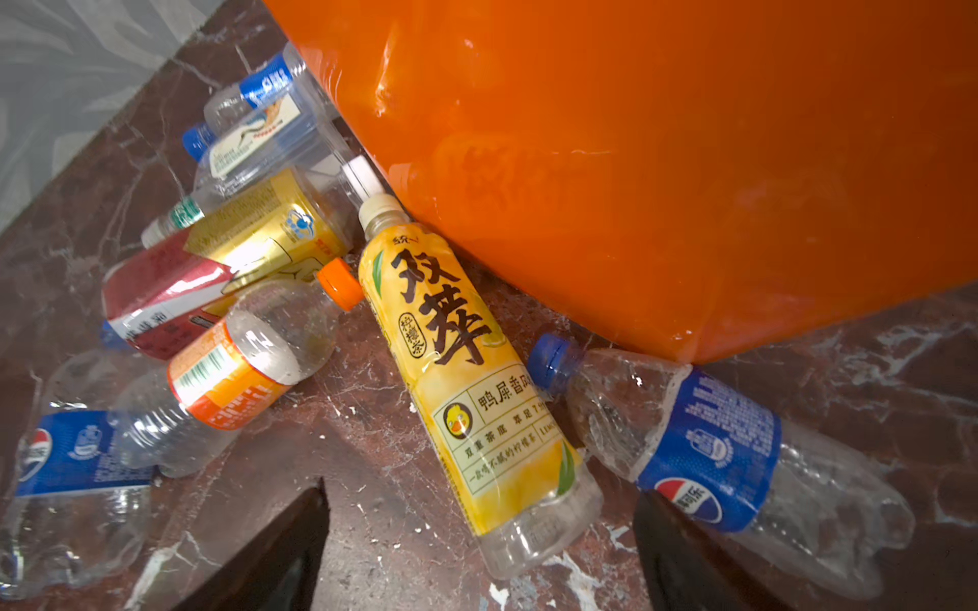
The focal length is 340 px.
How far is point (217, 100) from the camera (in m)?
0.279
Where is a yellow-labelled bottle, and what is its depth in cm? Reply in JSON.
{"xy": [527, 493], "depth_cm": 14.3}
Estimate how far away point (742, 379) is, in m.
0.197
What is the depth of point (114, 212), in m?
0.339
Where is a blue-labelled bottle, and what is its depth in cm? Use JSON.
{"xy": [752, 474], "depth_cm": 14.2}
